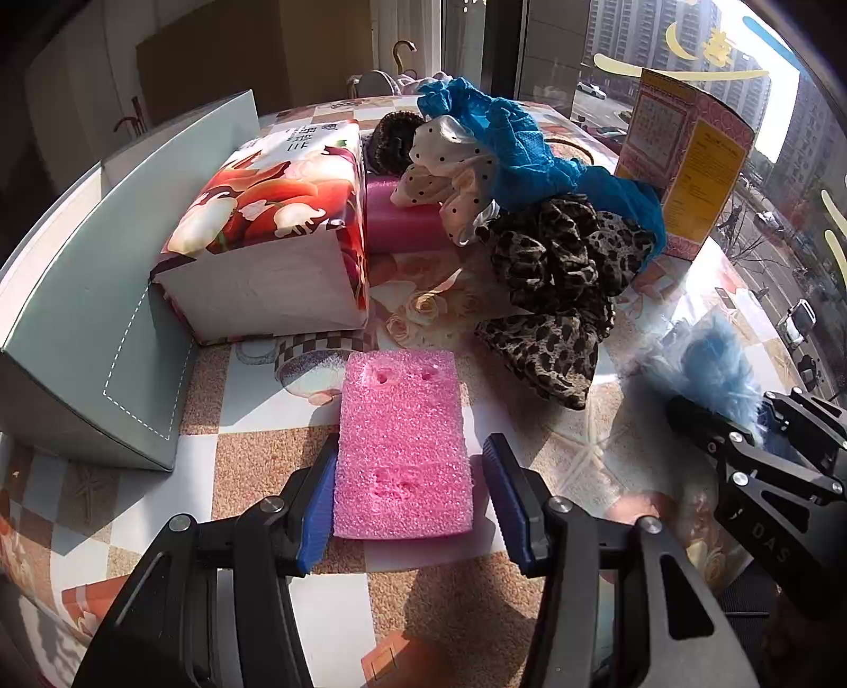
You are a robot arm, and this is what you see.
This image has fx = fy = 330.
Since the floral tissue pack won't move, the polka-dot scrunchie must go to the left in the image to meet it.
Along the image's vertical axis, the pink sponge is displaced from the polka-dot scrunchie in this direction: down.
In the camera's frame, moving the floral tissue pack at pixel column 276, row 228 to where the pink sponge at pixel column 405, row 445 is takes 4.7 centimetres right, 7.6 centimetres down and 0.3 centimetres forward.
